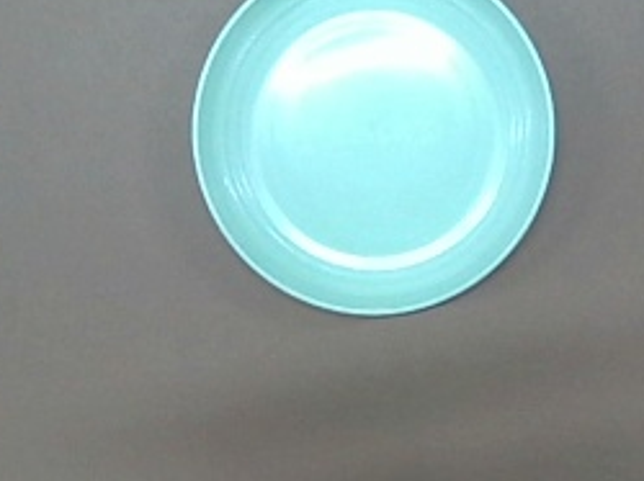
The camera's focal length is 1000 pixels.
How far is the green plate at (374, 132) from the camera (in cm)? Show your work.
Physical size ≈ 19.9 cm
Edge pixels: (191, 132), (555, 132)
Size in pixels = 555 - 191 = 364 px
Depth = focal length × physical size / size in pixels = 1000 × 19.9 / 364 = 54.7 cm
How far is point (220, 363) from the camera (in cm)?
59.1
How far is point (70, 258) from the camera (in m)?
0.58
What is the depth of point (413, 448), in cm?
59.8
